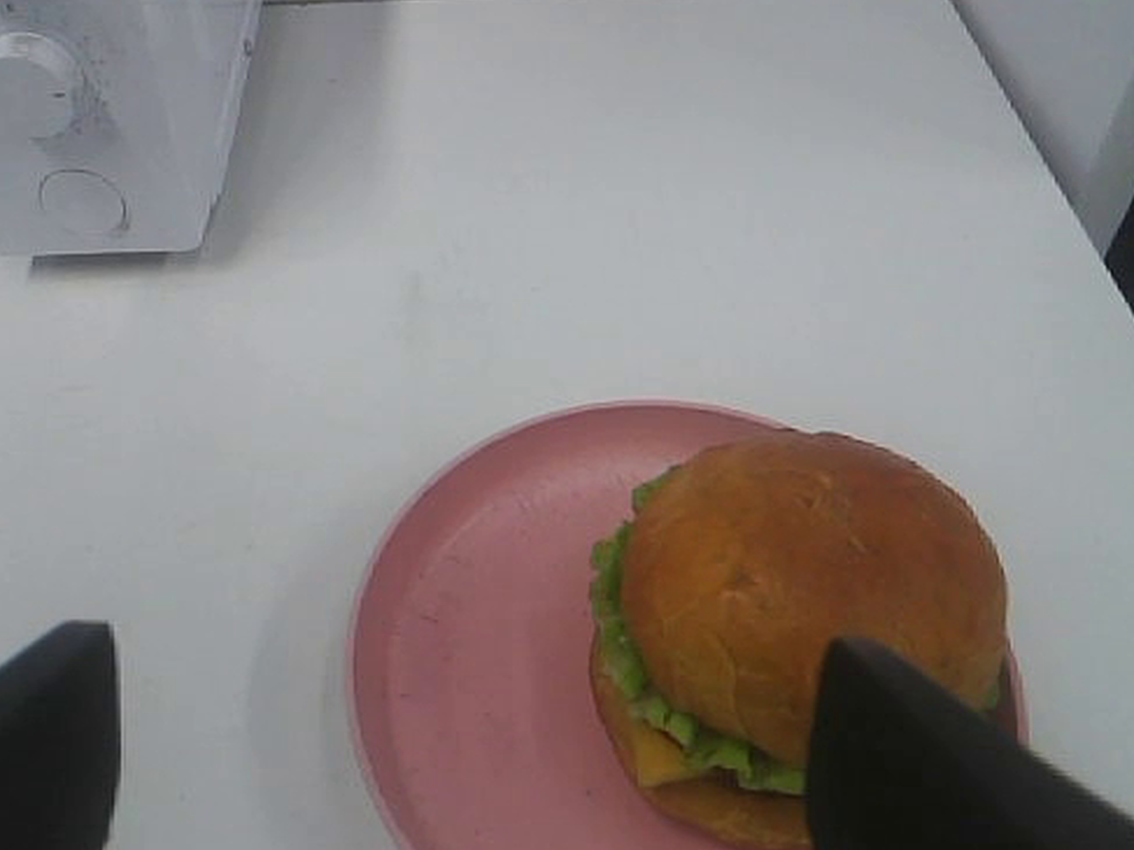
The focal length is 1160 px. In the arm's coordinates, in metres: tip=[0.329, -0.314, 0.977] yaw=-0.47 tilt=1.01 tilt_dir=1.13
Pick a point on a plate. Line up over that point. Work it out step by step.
Plate: at (478, 683)
Going straight down, the gripper lands: below the picture
Offset right in the picture ~ -0.002 m
Offset up in the picture ~ 0.108 m
Picture right, in the arm's axes = (cos(yaw), sin(yaw)) = (cos(-0.47), sin(-0.47)) = (0.892, -0.453)
Picture up, in the arm's axes = (-sin(yaw), cos(yaw)) = (0.453, 0.892)
Move = offset right * picture right + offset up * picture up = -0.002 * (0.892, -0.453) + 0.108 * (0.453, 0.892) = (0.047, 0.097) m
Goal = tip + move = (0.329, -0.314) + (0.047, 0.097) = (0.376, -0.217) m
Length of the move = sqrt(0.047**2 + 0.097**2) = 0.108 m
Lined up to begin with (within 0.02 m)? 0.108 >= 0.02, so no
